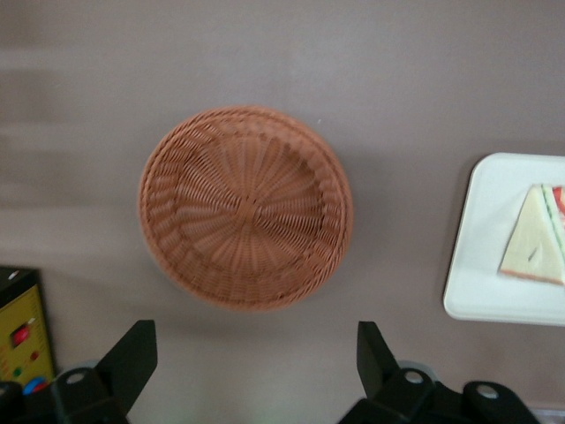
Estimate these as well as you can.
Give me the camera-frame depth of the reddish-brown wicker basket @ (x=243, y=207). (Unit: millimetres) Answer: Around 507 millimetres.
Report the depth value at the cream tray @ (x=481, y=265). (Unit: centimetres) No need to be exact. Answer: Around 53 centimetres.
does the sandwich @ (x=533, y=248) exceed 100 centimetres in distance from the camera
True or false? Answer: false
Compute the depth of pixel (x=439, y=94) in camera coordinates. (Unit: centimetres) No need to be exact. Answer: 46 centimetres from the camera.
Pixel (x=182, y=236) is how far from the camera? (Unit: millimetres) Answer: Roughly 521 millimetres from the viewpoint.
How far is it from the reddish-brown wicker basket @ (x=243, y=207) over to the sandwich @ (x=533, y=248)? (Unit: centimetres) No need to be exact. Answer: Roughly 45 centimetres in a straight line.
